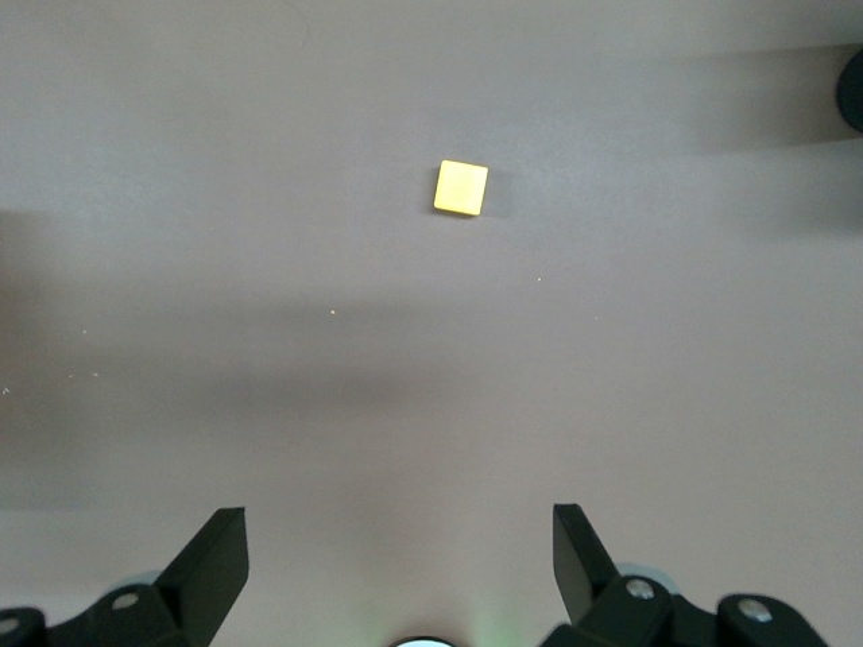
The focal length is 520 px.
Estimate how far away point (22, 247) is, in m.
0.62
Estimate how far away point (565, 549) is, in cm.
13.9
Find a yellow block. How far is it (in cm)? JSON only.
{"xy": [460, 192], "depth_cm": 55.0}
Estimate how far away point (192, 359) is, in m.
0.64
